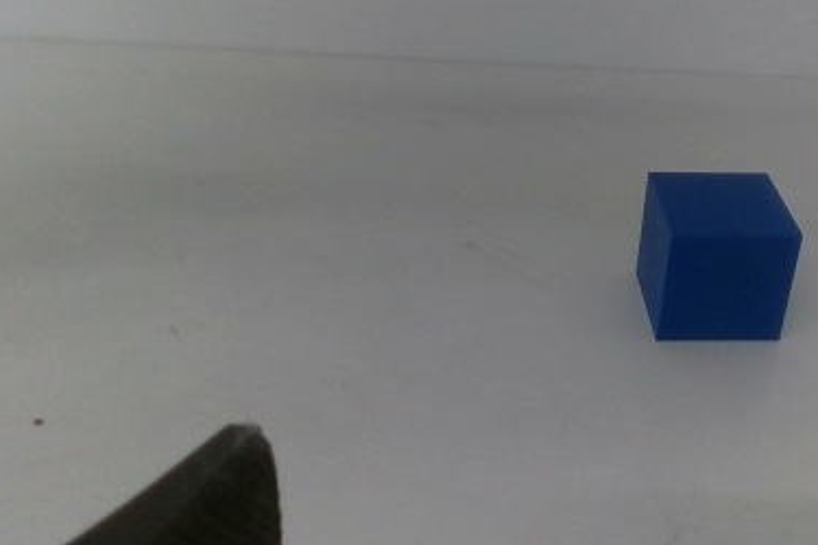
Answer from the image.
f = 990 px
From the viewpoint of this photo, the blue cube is 38.0cm away.
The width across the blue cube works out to 6.5cm.
